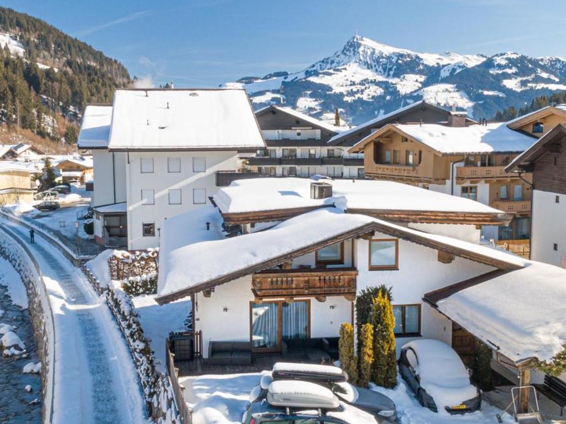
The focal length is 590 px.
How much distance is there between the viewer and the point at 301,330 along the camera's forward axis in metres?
21.5

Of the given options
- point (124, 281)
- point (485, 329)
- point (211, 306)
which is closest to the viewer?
point (485, 329)

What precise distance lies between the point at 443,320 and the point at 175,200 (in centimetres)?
2619

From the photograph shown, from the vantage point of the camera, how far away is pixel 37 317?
33.9 metres

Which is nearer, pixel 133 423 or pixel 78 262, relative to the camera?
pixel 133 423

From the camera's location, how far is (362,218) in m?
20.9

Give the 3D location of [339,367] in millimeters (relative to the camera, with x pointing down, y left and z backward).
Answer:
(5004, -1788, -18988)

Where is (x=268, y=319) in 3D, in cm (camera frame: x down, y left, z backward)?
(388, 55, -2123)

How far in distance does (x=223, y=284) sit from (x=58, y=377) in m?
8.00

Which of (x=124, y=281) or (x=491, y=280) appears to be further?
(x=124, y=281)

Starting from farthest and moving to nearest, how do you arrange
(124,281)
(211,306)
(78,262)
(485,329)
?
(78,262), (124,281), (211,306), (485,329)

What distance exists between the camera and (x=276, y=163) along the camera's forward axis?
6366cm

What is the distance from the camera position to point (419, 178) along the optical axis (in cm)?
4491

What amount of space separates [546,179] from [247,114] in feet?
81.0

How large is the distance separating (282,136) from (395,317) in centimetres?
4577

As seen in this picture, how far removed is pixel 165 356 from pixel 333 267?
23.8 feet

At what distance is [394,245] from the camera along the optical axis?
21.7 m

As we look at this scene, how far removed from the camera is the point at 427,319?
21919 mm

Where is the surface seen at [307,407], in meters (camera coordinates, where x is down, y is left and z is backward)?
(4.65, -0.57, -14.01)

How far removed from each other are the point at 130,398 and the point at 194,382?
3.86 metres

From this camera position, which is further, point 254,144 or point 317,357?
point 254,144

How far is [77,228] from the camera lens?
5375 centimetres

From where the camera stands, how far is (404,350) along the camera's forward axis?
20167 millimetres
